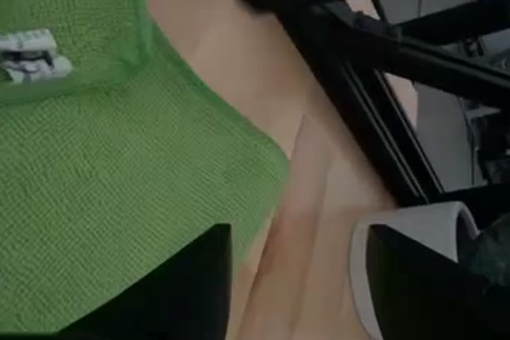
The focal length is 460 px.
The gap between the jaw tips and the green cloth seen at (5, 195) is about 3.9 inches.
